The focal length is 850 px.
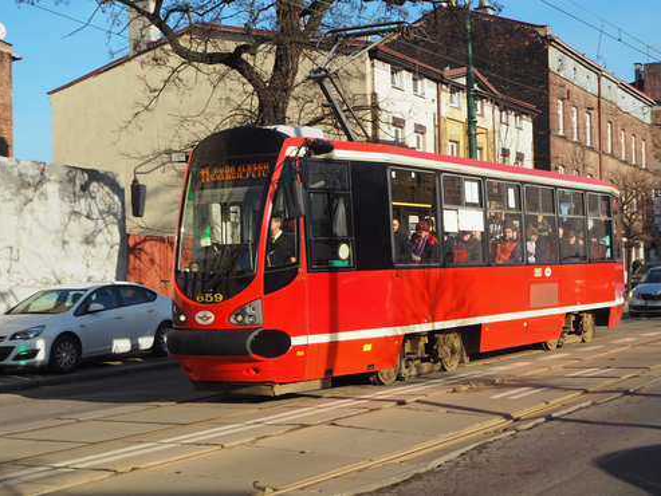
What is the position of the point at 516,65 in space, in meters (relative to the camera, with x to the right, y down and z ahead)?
(9.95, -9.77, 45.37)

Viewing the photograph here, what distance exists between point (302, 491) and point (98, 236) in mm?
17321

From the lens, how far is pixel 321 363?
1018 centimetres

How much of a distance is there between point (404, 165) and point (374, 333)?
2.33 meters

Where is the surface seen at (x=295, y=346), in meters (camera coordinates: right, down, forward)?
(-0.40, 1.13, 9.82)

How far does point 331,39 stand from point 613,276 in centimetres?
879

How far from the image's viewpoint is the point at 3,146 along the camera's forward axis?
35.6 m

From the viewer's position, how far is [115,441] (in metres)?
8.01

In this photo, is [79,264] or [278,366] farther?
[79,264]

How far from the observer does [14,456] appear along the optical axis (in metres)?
7.58

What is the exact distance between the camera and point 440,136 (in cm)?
3630

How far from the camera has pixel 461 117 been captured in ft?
125

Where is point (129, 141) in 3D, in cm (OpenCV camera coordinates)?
(-841, -446, 3584)

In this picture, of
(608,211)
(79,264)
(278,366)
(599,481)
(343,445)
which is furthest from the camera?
(79,264)

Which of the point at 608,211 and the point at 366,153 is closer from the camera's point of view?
the point at 366,153

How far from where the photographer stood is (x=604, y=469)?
6469 millimetres

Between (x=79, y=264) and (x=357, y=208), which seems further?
(x=79, y=264)

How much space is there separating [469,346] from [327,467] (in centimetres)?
697

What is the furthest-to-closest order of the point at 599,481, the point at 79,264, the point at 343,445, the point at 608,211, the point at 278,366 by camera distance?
the point at 79,264
the point at 608,211
the point at 278,366
the point at 343,445
the point at 599,481

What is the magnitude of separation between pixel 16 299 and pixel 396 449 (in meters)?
14.6

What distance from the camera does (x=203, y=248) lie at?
10.1m

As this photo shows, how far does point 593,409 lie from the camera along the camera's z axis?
9186 millimetres

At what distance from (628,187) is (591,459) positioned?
130 feet
